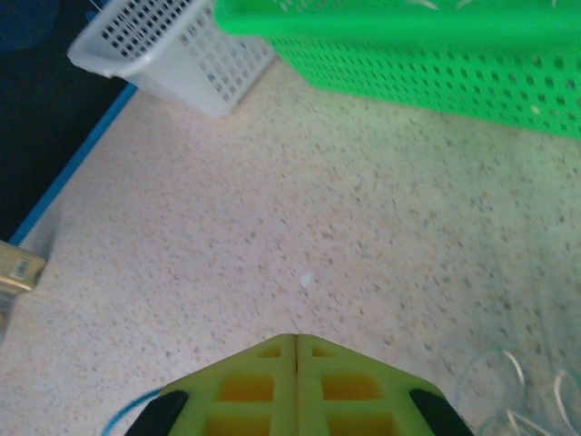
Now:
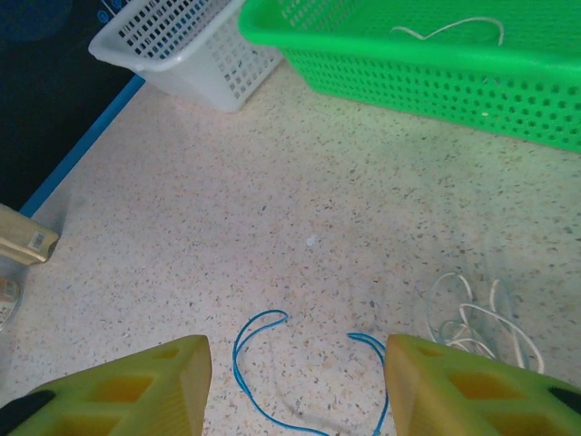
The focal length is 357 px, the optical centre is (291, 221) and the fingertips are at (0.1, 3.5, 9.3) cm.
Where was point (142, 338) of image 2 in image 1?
[115, 393]
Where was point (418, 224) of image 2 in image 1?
[443, 263]
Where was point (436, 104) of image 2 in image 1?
[463, 97]
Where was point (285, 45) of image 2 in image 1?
[268, 34]
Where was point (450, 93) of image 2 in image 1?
[481, 82]
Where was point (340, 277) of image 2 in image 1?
[341, 333]
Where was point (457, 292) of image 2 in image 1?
[501, 369]
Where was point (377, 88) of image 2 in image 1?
[385, 81]
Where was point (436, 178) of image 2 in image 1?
[466, 198]
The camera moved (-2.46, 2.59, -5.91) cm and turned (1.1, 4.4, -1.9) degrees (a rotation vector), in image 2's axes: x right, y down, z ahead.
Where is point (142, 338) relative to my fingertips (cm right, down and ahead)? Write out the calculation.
In image 1: (115, 393)
Lens distortion: small
With the camera's turn undone = (115, 393) rotated by (-1.1, -4.4, 1.9) degrees = (71, 402)
Parallax in x = 71 − 142 = -71 px
Pixels from centre = 71 − 291 = -220 px
Depth = (focal length × move right − pixels from centre × move ahead) ÷ parallax = (357 × (-2.46) − (-220) × (-5.91)) ÷ (-71) = (-878.22 − 1300.2) ÷ (-71) = -2178.42 ÷ (-71) = 30.7 cm
Right of the camera = (x − centre x) × depth ÷ focal length = (142 − 291) × 30.7 ÷ 357 = -12.8 cm
Down from the camera = (y − centre y) × depth ÷ focal length = (338 − 221) × 30.7 ÷ 357 = 10.1 cm
Offset = (right, down, depth) − fingertips = (-12.8, 10.1, 30.7) − (0.1, 3.5, 9.3) = (-12.9, 6.6, 21.4) cm
Between the fingers? no
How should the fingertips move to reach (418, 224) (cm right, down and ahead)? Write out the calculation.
In image 1: (443, 263)
Lens distortion: small
With the camera's turn undone = (443, 263) rotated by (-1.1, -4.4, 1.9) degrees = (410, 273)
Parallax in y = 273 − 224 = 49 px
Pixels from centre = 273 − 221 = 52 px
Depth = (focal length × move down − pixels from centre × move ahead) ÷ parallax = (357 × 2.59 − 52 × (-5.91)) ÷ 49 = (924.63 − (-307.32)) ÷ 49 = 1231.95 ÷ 49 = 25.1 cm
Right of the camera = (x − centre x) × depth ÷ focal length = (418 − 291) × 25.1 ÷ 357 = 8.9 cm
Down from the camera = (y − centre y) × depth ÷ focal length = (224 − 221) × 25.1 ÷ 357 = 0.2 cm
Offset = (right, down, depth) − fingertips = (8.9, 0.2, 25.1) − (0.1, 3.5, 9.3) = (8.8, -3.3, 15.8) cm
Between the fingers? no
